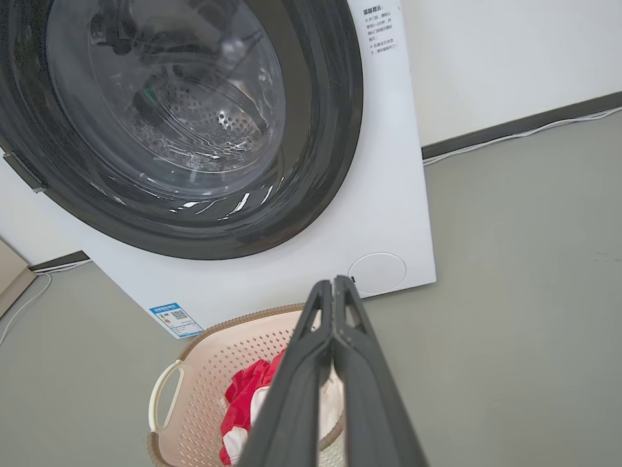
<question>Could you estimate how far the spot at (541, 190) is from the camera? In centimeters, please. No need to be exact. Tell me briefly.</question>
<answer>Its depth is about 69 cm.</answer>
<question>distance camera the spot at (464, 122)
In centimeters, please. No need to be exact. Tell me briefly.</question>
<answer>It's roughly 89 cm from the lens.</answer>
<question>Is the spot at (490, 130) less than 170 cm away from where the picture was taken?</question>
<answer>Yes</answer>
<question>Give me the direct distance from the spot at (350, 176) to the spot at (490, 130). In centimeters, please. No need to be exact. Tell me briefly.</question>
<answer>~67 cm</answer>
